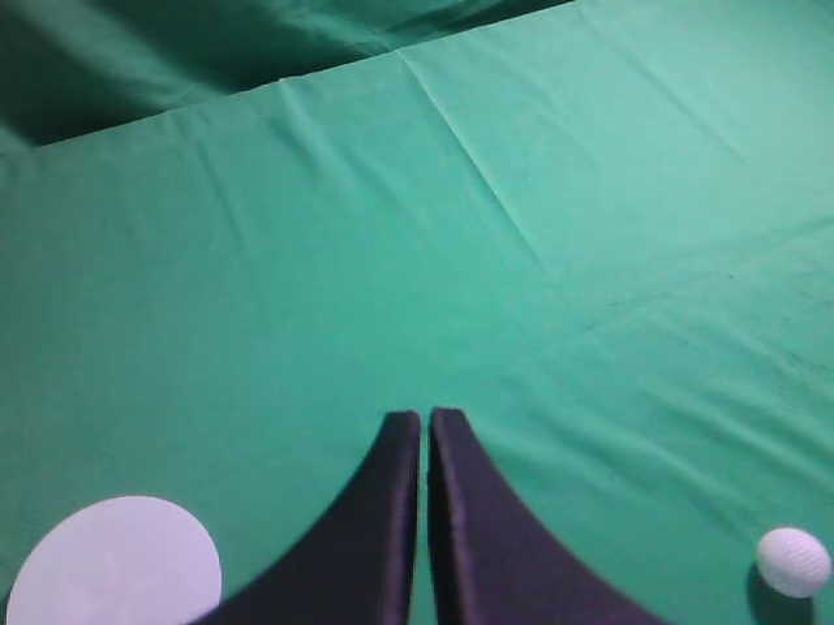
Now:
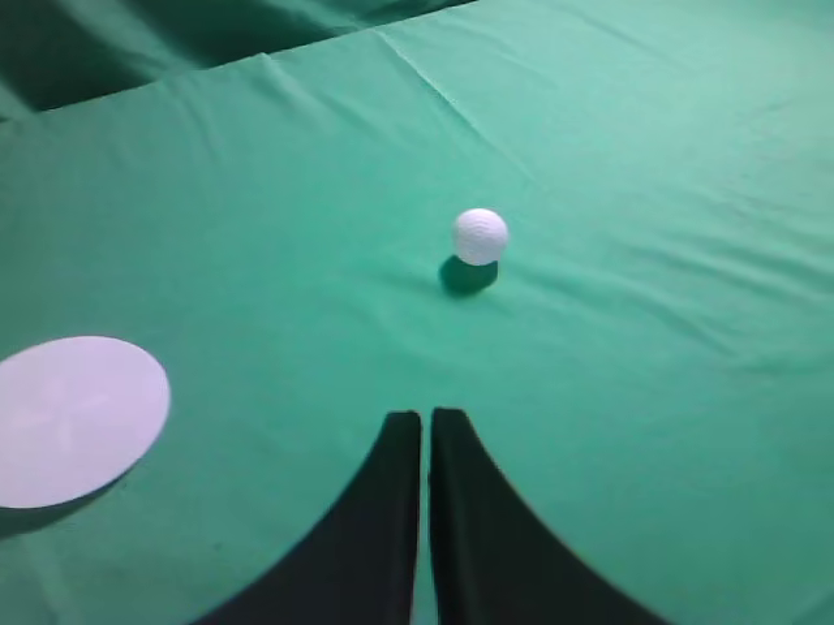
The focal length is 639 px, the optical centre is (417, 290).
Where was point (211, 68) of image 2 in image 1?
[225, 96]
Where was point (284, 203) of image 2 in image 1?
[314, 314]
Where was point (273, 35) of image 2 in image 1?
[290, 55]
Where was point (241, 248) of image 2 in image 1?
[273, 375]
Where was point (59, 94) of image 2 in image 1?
[52, 123]
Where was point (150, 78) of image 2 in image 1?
[157, 108]
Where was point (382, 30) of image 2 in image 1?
[410, 55]
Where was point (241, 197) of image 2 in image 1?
[268, 301]
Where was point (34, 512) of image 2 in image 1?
out of view
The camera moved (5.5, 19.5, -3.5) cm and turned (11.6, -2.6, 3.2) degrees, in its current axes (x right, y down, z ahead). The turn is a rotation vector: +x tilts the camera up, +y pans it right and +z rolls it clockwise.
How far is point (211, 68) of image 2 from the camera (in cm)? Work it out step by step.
Match in image 1: (225, 96)
Lens distortion: small
With the camera's turn undone = (225, 96) rotated by (-11.6, 2.6, -3.2) degrees = (256, 242)
Disparity in y = 242 - 68 = 174 px
Pixels from centre = 242 - 290 = -48 px
Depth = (focal length * move down - pixels from centre * move ahead) / disparity = (639 * 19.5 - (-48) * (-3.5)) / 174 = (12460.5 - 168) / 174 = 12292.5 / 174 = 70.6 cm
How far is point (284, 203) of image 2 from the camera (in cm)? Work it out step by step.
Match in image 1: (314, 314)
Lens distortion: small
With the camera's turn undone = (314, 314) rotated by (-11.6, 2.6, -3.2) degrees = (346, 451)
Disparity in y = 451 - 203 = 248 px
Pixels from centre = 451 - 290 = 161 px
Depth = (focal length * move down - pixels from centre * move ahead) / disparity = (639 * 19.5 - 161 * (-3.5)) / 248 = (12460.5 - (-563.5)) / 248 = 13024 / 248 = 52.5 cm
